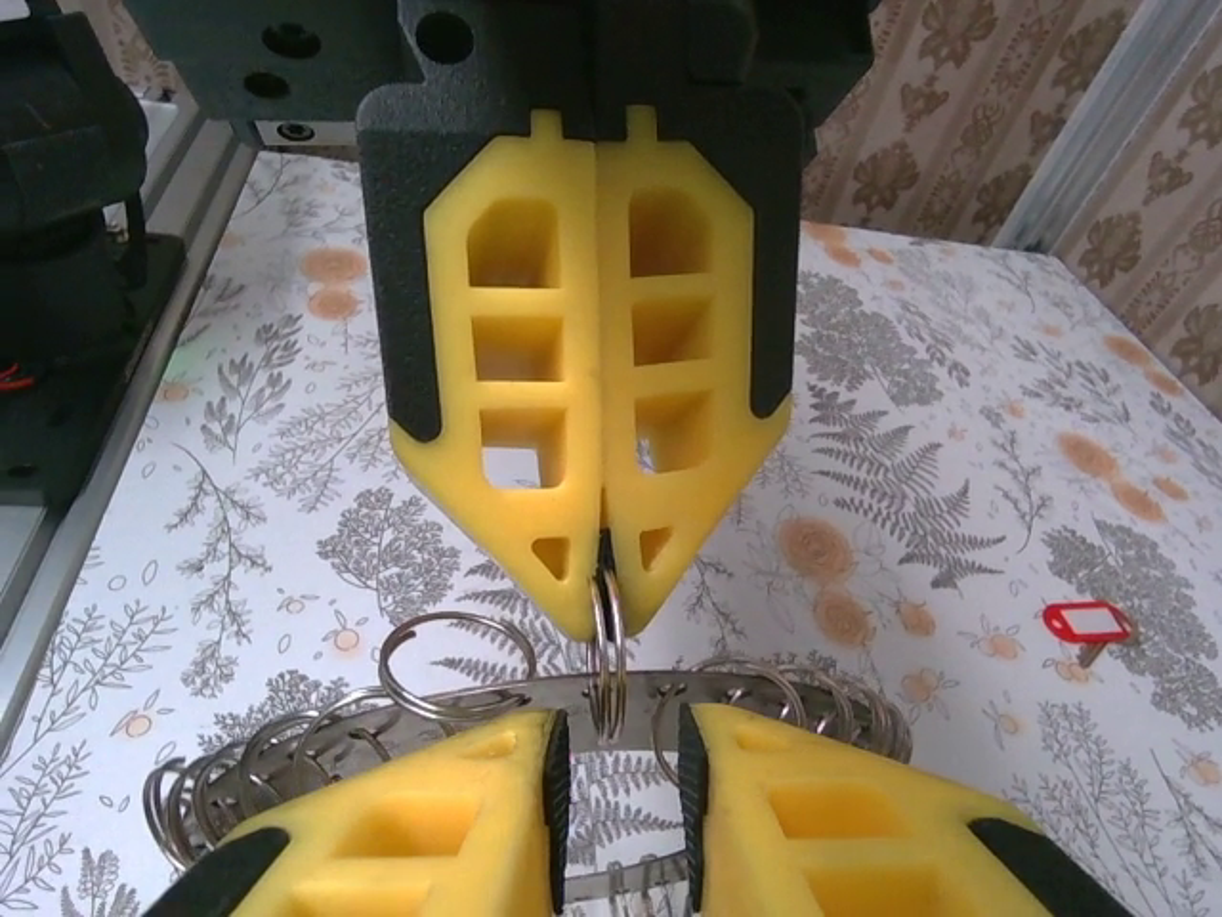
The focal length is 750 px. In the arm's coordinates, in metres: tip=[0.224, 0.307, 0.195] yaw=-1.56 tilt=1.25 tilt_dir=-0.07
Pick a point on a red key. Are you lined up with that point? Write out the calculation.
Red key: at (1083, 623)
Where the gripper would land if lowered straight down: below the picture
Error right in the picture ≈ 0.282 m
Error up in the picture ≈ 0.166 m
Picture right, in the arm's axes = (cos(yaw), sin(yaw)) = (cos(-1.56), sin(-1.56)) = (0.011, -1.000)
Picture up, in the arm's axes = (-sin(yaw), cos(yaw)) = (1.000, 0.011)
Move = error right * picture right + error up * picture up = 0.282 * (0.011, -1.000) + 0.166 * (1.000, 0.011) = (0.169, -0.280) m
New position = tip + move = (0.224, 0.307) + (0.169, -0.280) = (0.393, 0.027) m
Distance to move = sqrt(0.169^2 + (-0.280)^2) = 0.327 m
Lined up (within 0.02 m)? 0.327 >= 0.02, so no
